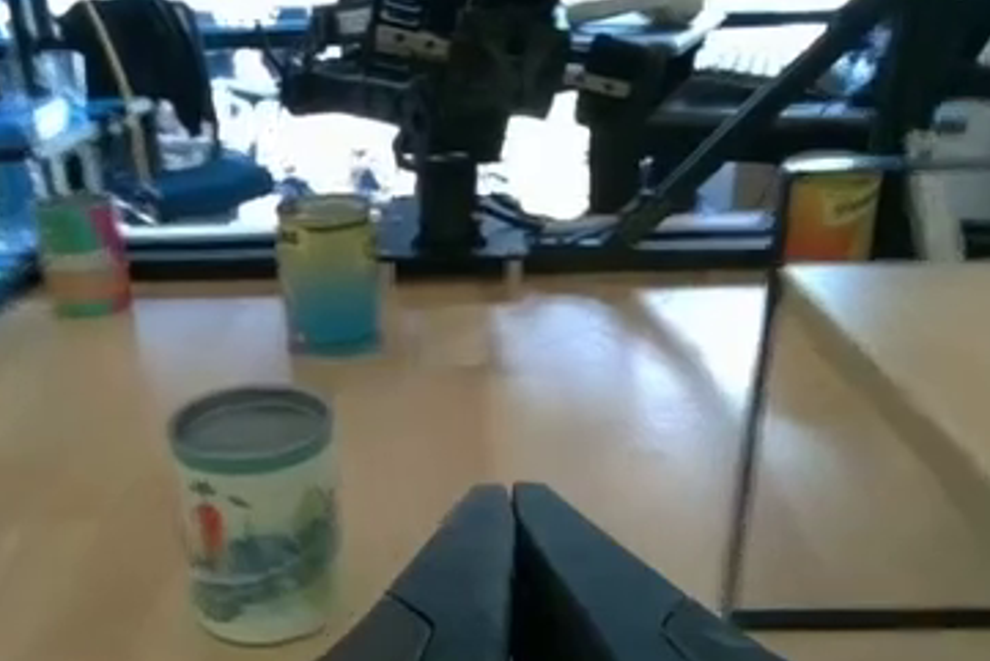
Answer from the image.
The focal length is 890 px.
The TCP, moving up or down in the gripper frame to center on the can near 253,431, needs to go 87 millimetres down.
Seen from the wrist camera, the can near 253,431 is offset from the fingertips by 76 millimetres left.
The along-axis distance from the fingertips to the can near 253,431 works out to 220 millimetres.
